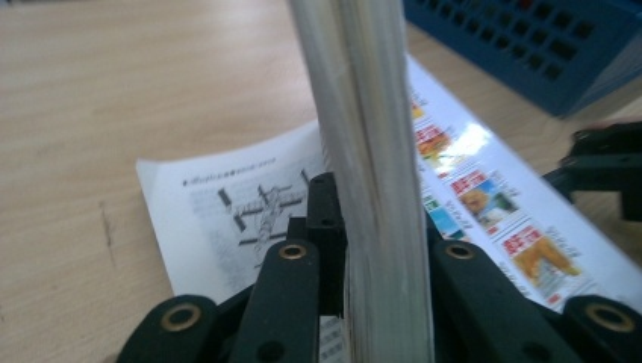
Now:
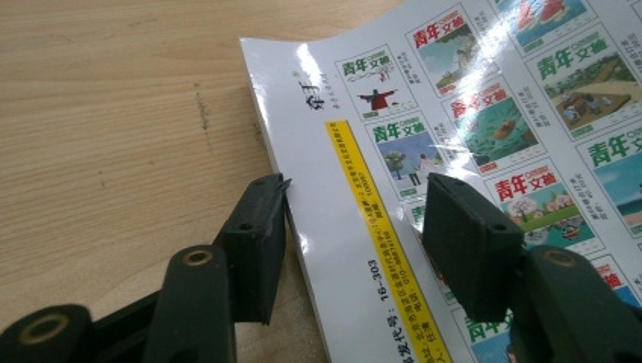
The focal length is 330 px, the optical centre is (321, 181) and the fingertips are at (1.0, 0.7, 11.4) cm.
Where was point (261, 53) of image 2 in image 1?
[156, 175]
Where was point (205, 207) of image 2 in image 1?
[107, 323]
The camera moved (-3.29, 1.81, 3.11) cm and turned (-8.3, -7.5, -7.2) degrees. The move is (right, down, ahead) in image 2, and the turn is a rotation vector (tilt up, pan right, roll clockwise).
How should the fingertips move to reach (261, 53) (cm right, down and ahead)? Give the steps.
Match in image 1: (156, 175)
Lens distortion: small
With the camera's turn undone = (156, 175) rotated by (8.3, 7.5, 7.2) degrees = (209, 111)
Parallax in y = 111 - 53 = 58 px
Pixels from centre = 111 - 181 = -70 px
Depth = (focal length * move down - pixels from centre * move ahead) / parallax = (330 * 1.81 - (-70) * 3.11) / 58 = (597.3 - (-217.7)) / 58 = 815 / 58 = 14.1 cm
Right of the camera = (x - centre x) * depth / focal length = (261 - 321) * 14.1 / 330 = -2.6 cm
Down from the camera = (y - centre y) * depth / focal length = (53 - 181) * 14.1 / 330 = -5.5 cm
From the fingertips = (right, down, depth) - fingertips = (-2.6, -5.5, 14.1) - (1.0, 0.7, 11.4) = (-3.6, -6.2, 2.7) cm
Would closing now pinch that exact spot? no
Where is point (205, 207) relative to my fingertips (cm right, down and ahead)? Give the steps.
Match in image 1: (107, 323)
Lens distortion: small
With the camera's turn undone = (107, 323) rotated by (8.3, 7.5, 7.2) degrees = (160, 240)
Parallax in x = 160 - 205 = -45 px
Pixels from centre = 160 - 321 = -161 px
Depth = (focal length * move right - pixels from centre * move ahead) / parallax = (330 * (-3.29) - (-161) * 3.11) / (-45) = (-1085.7 - (-500.71)) / (-45) = -584.99 / (-45) = 13.0 cm
Right of the camera = (x - centre x) * depth / focal length = (205 - 321) * 13.0 / 330 = -4.6 cm
Down from the camera = (y - centre y) * depth / focal length = (207 - 181) * 13.0 / 330 = 1.0 cm
From the fingertips = (right, down, depth) - fingertips = (-4.6, 1.0, 13.0) - (1.0, 0.7, 11.4) = (-5.6, 0.3, 1.6) cm
Would closing now pinch that exact spot? no
